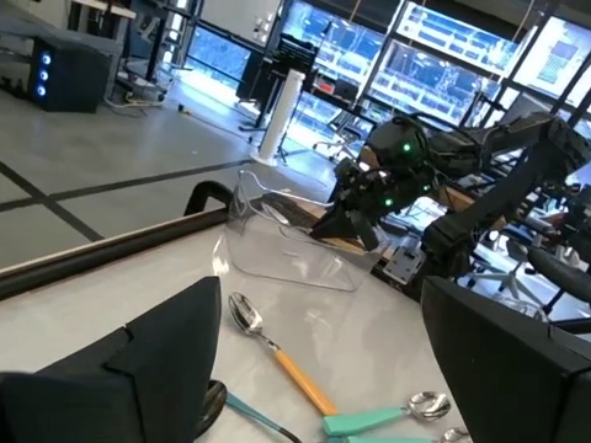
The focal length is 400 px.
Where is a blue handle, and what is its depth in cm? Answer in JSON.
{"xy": [234, 401], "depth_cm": 38.9}
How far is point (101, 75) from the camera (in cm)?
313.5
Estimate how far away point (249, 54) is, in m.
4.867
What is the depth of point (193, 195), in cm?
76.5
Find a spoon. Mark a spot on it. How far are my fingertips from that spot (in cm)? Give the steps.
Where the fingertips would meet: at (323, 295), depth ~ 11.0 cm
Spoon: at (245, 314), depth ~ 49.2 cm
Forward = object depth - fingertip depth = 49.2 - 11.0 = 38.2 cm
Right of the fingertips ~ -6.0 cm
Down from the fingertips ~ 9.1 cm
Total distance = sqrt(forward**2 + right**2 + down**2) = sqrt(38.2**2 + (-6.0)**2 + 9.1**2) = 39.7 cm
